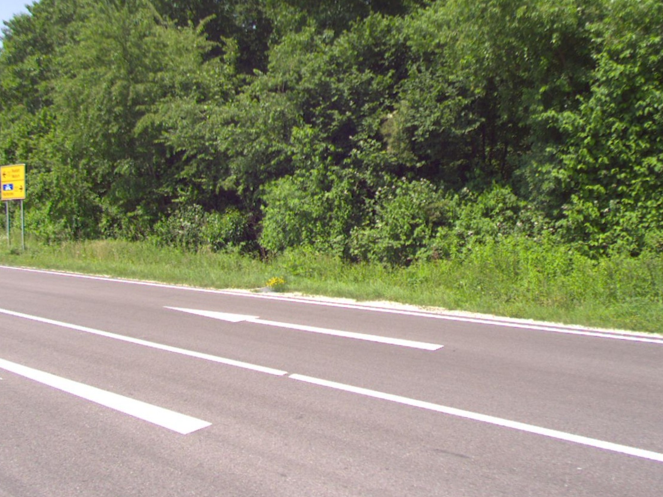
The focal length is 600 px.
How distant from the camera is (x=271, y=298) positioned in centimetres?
1069

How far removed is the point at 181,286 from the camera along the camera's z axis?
503 inches

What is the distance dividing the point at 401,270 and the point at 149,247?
9.40 metres

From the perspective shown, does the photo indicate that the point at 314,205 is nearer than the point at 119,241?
Yes

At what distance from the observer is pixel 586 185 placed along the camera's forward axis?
40.7 ft

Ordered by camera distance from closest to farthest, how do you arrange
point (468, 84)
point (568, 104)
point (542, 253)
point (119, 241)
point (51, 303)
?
point (51, 303) → point (542, 253) → point (568, 104) → point (468, 84) → point (119, 241)

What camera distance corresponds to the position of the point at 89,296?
444 inches

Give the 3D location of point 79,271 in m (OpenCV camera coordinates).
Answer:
(-7.34, 0.67, 17.07)

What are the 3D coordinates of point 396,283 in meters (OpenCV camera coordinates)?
(1.32, 0.70, 12.64)

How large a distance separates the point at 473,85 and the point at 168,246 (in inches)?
495

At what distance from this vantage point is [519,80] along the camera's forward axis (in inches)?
564

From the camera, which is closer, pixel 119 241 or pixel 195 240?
pixel 195 240

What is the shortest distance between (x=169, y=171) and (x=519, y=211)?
42.4ft

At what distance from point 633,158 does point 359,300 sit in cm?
601

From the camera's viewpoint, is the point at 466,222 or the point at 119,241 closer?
the point at 466,222

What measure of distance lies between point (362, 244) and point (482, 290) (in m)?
5.01

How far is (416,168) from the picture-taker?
1642cm

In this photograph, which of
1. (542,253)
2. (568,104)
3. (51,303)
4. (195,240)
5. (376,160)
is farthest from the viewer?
(195,240)

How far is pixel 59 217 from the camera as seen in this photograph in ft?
84.6

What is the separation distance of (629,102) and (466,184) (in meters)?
5.13

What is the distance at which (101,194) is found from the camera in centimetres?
2636

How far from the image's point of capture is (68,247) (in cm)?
2098

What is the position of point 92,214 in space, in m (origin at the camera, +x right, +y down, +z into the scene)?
(-10.15, -1.39, 24.75)
